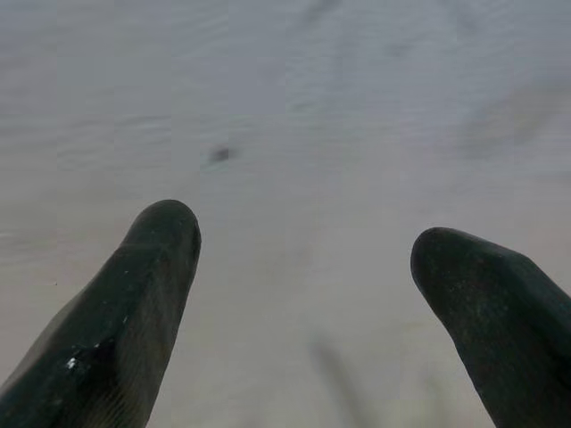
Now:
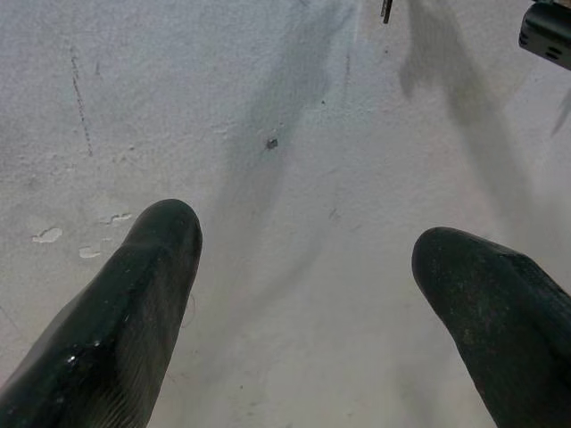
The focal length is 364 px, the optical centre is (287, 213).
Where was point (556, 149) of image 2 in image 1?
out of view
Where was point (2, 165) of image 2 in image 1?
out of view
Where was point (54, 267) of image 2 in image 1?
out of view
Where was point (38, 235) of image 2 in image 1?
out of view
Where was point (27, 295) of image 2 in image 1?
out of view
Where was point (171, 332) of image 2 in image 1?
on the gripper
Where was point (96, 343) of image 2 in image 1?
on the gripper
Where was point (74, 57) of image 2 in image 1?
out of view
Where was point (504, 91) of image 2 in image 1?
out of view
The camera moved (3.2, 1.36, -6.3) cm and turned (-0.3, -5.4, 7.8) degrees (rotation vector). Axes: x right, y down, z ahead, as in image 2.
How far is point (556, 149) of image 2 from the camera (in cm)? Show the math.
Match in image 1: out of view, so can't triangulate
Depth by eye ≈ 31.5 cm
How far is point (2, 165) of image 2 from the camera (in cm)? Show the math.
Match in image 1: out of view, so can't triangulate
Depth by eye ≈ 18.6 cm
